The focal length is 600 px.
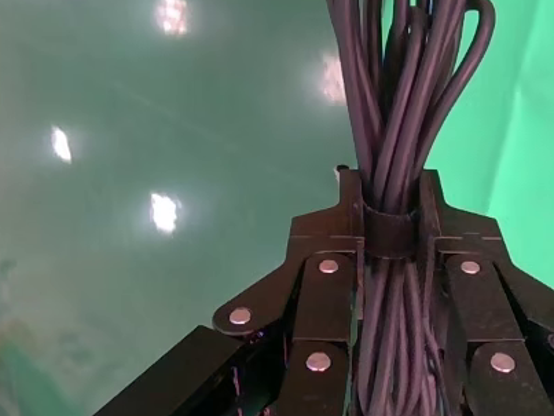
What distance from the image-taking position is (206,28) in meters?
0.549

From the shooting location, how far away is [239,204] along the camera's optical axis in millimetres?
599

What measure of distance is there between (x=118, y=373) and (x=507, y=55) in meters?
0.750

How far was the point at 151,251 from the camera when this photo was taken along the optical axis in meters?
0.743

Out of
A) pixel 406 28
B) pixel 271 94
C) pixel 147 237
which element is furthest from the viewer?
pixel 147 237

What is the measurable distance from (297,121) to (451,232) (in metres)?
0.384

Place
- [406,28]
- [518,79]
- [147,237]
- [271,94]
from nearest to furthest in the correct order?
[406,28] → [518,79] → [271,94] → [147,237]

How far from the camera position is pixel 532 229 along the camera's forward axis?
0.396 m

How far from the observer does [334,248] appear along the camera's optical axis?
0.432 feet

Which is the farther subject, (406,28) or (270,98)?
(270,98)

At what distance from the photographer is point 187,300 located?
724 mm

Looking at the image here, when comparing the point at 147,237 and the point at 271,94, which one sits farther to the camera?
the point at 147,237

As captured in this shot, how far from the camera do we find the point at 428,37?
14.0cm

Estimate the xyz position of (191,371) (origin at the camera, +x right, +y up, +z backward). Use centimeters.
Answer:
(-1.3, -2.6, -10.0)

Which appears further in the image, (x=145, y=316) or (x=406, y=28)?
(x=145, y=316)

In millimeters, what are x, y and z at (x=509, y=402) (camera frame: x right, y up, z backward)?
(34, -28, -84)

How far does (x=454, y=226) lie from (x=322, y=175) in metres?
0.376

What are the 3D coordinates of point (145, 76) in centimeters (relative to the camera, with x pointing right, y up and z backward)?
(-13.5, 13.7, -63.9)

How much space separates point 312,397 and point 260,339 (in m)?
0.021

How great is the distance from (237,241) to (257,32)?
0.714ft

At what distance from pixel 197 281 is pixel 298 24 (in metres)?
0.338

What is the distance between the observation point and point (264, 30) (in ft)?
1.646

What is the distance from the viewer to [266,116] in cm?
53.4
